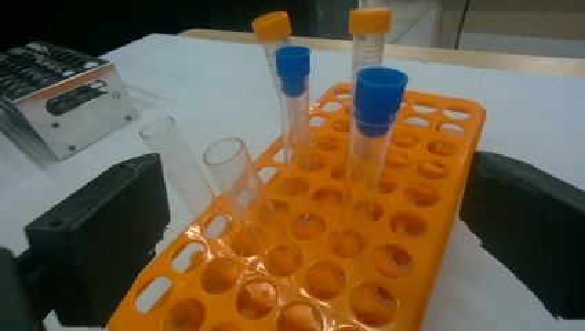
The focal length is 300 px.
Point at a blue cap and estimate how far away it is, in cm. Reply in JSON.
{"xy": [293, 58], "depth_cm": 13.0}
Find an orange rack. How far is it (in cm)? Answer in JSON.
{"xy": [364, 293], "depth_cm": 12.7}
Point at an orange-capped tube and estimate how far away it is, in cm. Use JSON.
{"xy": [271, 24], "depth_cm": 16.3}
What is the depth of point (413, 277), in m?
0.127
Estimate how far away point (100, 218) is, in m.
0.063
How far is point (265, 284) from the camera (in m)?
0.137
